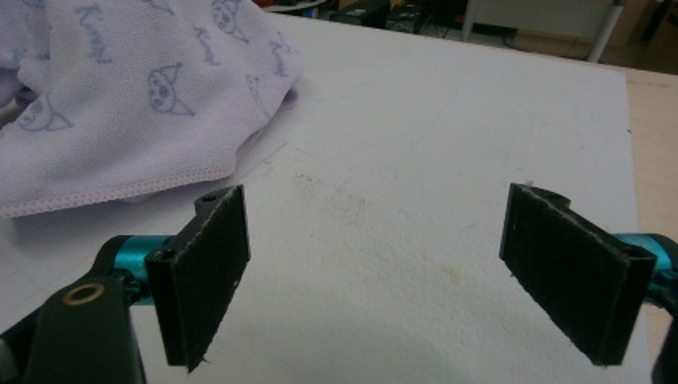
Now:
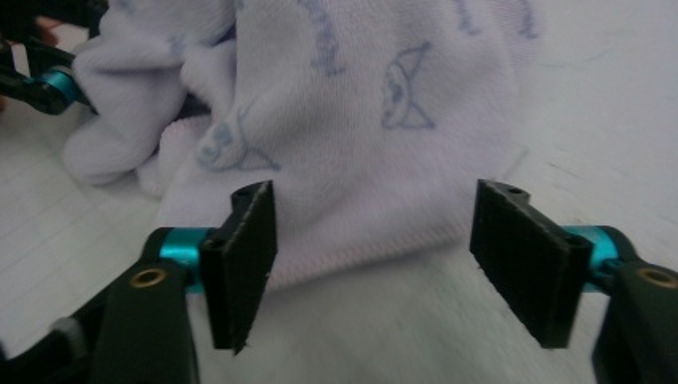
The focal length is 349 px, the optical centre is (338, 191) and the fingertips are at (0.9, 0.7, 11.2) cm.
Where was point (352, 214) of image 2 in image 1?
[132, 162]
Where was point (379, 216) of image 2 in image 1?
[152, 164]
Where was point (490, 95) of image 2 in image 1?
[230, 99]
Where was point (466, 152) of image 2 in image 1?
[215, 129]
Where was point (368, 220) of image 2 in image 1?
[144, 166]
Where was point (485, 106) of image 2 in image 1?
[227, 105]
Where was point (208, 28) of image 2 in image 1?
[44, 47]
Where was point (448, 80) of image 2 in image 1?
[198, 87]
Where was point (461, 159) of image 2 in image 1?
[212, 133]
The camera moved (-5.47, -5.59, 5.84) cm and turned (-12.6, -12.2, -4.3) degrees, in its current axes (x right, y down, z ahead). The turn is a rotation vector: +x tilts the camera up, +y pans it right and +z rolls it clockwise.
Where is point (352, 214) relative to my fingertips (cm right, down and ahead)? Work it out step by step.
In image 1: (132, 162)
Lens distortion: small
Corrected for the turn = (132, 162) rotated by (12.6, 12.2, 4.3) degrees = (221, 76)
Parallax in y = 76 - 214 = -138 px
Pixels from centre = 76 - 191 = -115 px
Depth = (focal length × move down - pixels from centre × move ahead) / parallax = (349 × (-5.59) - (-115) × 5.84) / (-138) = (-1950.91 - (-671.6)) / (-138) = -1279.31 / (-138) = 9.3 cm
Right of the camera = (x - centre x) × depth / focal length = (352 - 338) × 9.3 / 349 = 0.4 cm
Down from the camera = (y - centre y) × depth / focal length = (214 - 191) × 9.3 / 349 = 0.6 cm
Offset = (right, down, depth) - fingertips = (0.4, 0.6, 9.3) - (0.9, 0.7, 11.2) = (-0.5, -0.1, -1.9) cm
Between the fingers? yes
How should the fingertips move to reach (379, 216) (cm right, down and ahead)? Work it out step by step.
In image 1: (152, 164)
Lens distortion: small
Corrected for the turn = (152, 164) rotated by (12.6, 12.2, 4.3) degrees = (238, 79)
Parallax in x = 238 - 379 = -141 px
Pixels from centre = 238 - 338 = -100 px
Depth = (focal length × move right - pixels from centre × move ahead) / parallax = (349 × (-5.47) - (-100) × 5.84) / (-141) = (-1909.03 - (-584)) / (-141) = -1325.03 / (-141) = 9.4 cm
Right of the camera = (x - centre x) × depth / focal length = (379 - 338) × 9.4 / 349 = 1.1 cm
Down from the camera = (y - centre y) × depth / focal length = (216 - 191) × 9.4 / 349 = 0.7 cm
Offset = (right, down, depth) - fingertips = (1.1, 0.7, 9.4) - (0.9, 0.7, 11.2) = (0.2, 0.0, -1.8) cm
Between the fingers? yes
